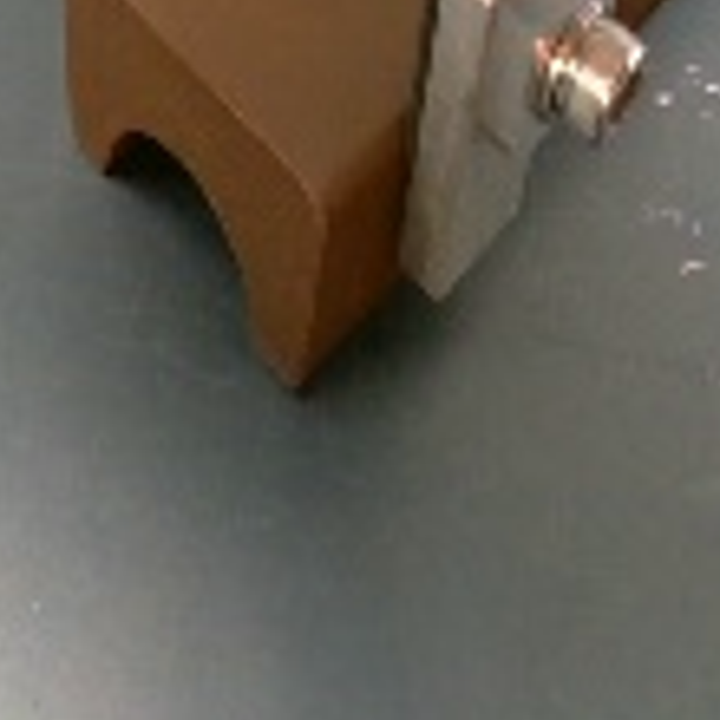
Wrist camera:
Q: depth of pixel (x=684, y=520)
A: 14cm
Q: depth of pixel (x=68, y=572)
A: 12cm
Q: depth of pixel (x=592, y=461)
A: 14cm
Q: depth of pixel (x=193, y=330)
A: 14cm
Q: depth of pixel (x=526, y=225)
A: 16cm
